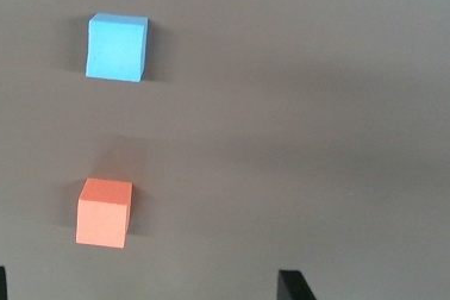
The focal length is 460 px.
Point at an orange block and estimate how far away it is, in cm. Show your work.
Pixel: (106, 213)
Opposite edges: (99, 245), (107, 180)
Apparent size = sqrt((107 - 99)^2 + (245 - 180)^2) = 65 px
Real size: about 8.3 cm
Depth = focal length * real size / apparent size = 460 * 8.3 / 65 = 58.7 cm
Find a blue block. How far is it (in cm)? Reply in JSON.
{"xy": [117, 47], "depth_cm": 49.3}
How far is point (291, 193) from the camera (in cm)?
62.2
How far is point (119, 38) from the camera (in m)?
0.49
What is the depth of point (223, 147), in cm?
59.9
